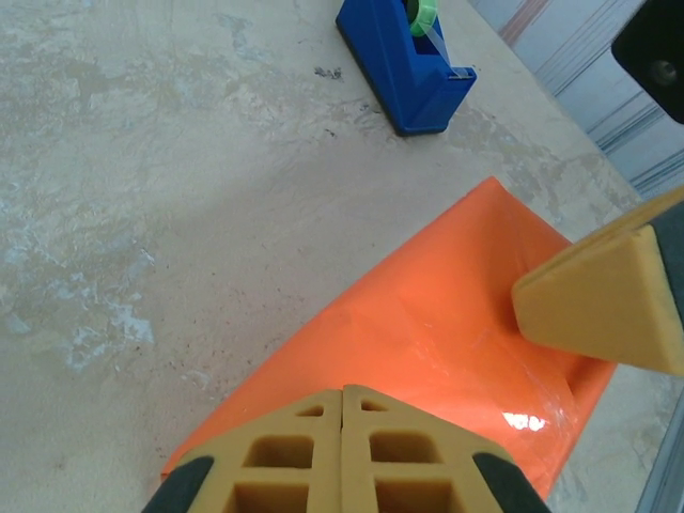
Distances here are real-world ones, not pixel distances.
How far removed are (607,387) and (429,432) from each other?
36.4 centimetres

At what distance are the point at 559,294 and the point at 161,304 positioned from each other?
205 mm

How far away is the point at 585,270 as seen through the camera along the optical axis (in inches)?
4.12

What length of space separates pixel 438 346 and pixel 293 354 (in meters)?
0.040

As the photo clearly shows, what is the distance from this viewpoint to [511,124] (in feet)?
1.561

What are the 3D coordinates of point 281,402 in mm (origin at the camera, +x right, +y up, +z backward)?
(-13, -35, -97)

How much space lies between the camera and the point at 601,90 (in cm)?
58.0

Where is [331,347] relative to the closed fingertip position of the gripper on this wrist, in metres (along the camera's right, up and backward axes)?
(-0.002, 0.010, -0.012)

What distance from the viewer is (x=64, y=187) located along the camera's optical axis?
0.801 ft

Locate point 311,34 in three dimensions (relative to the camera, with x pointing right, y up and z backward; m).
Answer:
(-0.025, 0.212, -0.401)

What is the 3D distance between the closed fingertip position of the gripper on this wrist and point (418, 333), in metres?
0.032

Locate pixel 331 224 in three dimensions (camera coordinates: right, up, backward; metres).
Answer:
(-0.004, 0.021, -0.310)

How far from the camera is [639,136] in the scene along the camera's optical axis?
570 mm

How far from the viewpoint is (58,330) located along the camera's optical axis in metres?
0.211

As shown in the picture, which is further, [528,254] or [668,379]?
[668,379]

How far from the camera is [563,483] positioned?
0.956ft

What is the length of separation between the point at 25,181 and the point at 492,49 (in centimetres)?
53.6

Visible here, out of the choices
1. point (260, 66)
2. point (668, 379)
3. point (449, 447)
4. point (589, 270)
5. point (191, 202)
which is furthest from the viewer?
point (668, 379)

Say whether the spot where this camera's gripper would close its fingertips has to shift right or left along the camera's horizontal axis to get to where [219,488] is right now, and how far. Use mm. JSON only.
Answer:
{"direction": "left", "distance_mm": 17}

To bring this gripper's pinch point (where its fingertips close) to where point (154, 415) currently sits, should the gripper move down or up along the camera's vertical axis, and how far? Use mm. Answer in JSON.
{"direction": "down", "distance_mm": 49}

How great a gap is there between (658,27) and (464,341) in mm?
121

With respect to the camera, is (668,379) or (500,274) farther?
(668,379)

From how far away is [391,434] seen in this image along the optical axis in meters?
0.071

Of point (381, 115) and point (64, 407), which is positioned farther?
point (381, 115)

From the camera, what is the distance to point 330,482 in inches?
2.27

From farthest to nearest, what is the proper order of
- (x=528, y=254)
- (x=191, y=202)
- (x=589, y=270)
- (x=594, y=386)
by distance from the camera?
(x=191, y=202) → (x=528, y=254) → (x=594, y=386) → (x=589, y=270)
